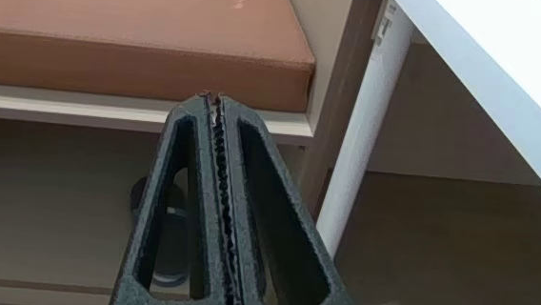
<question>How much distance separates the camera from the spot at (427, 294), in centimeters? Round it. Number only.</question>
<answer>127</answer>
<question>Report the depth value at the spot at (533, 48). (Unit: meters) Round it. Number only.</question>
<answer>0.47</answer>
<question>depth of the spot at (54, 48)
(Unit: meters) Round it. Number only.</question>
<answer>0.80</answer>
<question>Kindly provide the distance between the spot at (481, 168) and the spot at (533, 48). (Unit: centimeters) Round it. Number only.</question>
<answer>121</answer>
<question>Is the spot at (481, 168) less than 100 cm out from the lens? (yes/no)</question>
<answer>no</answer>
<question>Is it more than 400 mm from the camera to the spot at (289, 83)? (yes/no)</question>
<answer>yes</answer>
